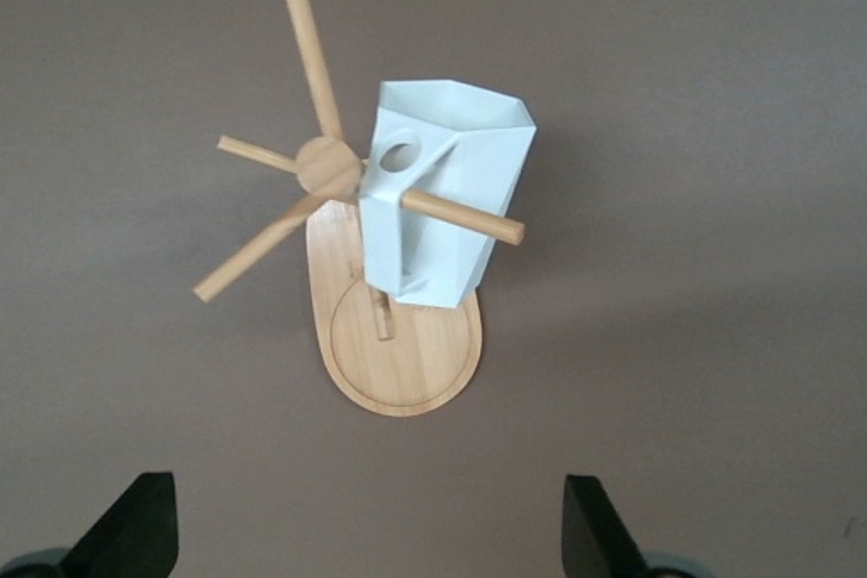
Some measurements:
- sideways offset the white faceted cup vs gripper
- Right: 3.4cm.
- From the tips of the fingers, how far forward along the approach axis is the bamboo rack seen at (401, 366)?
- 39.0cm.
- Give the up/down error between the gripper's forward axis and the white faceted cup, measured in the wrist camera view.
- Up: 9.1cm.
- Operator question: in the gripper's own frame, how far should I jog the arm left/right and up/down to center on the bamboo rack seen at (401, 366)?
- Right: 0.1cm and down: 5.7cm.
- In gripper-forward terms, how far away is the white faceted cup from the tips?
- 14.8cm.
